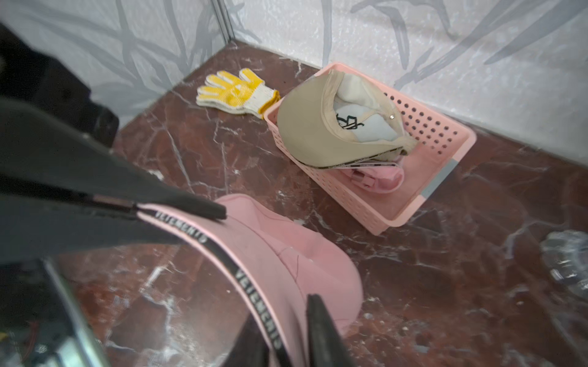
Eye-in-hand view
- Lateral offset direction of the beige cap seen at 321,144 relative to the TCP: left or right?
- Right
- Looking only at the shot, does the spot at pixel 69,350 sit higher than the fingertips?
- No
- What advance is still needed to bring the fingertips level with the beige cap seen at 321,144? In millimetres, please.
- 251 mm
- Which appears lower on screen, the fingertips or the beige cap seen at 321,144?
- The fingertips
